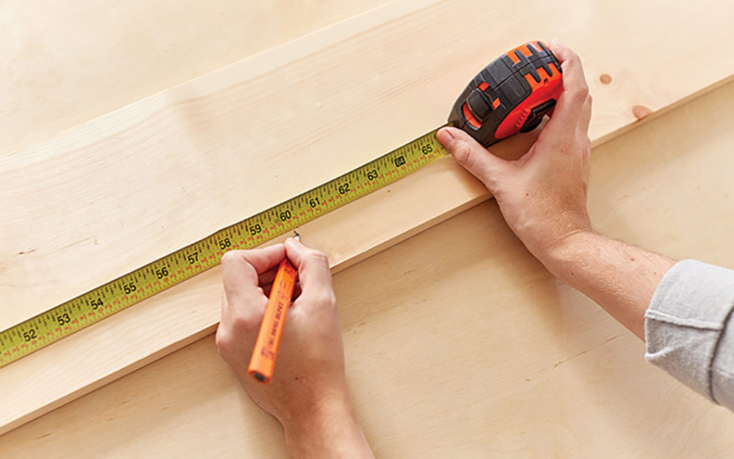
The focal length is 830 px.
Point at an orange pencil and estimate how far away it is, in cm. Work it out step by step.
Pixel: (272, 324)
Endpoints: (258, 380), (288, 261)
Size in pixels = sqrt((288 - 258)^2 + (380 - 261)^2) = 123 px
Actual size ≈ 8.7 cm
Depth = focal length * actual size / size in pixels = 830 * 8.7 / 123 = 58.7 cm
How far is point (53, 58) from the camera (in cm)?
76.4
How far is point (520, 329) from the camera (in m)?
0.725
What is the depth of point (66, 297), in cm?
68.0
